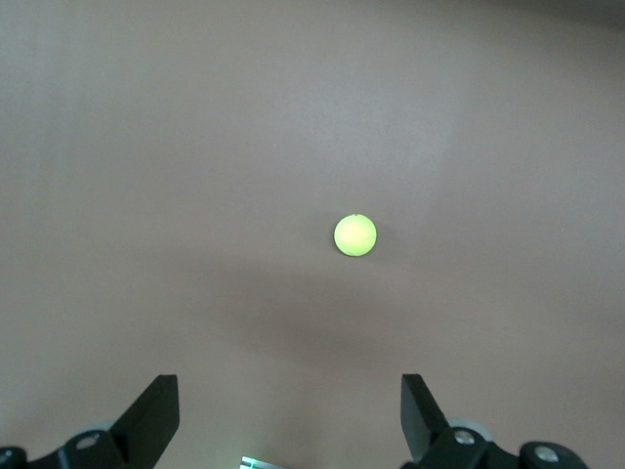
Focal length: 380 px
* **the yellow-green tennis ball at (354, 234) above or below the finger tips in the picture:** above
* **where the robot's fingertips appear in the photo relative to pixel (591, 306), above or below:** below
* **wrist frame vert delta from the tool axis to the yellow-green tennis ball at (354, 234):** up 3 centimetres
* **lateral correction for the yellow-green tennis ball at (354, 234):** right
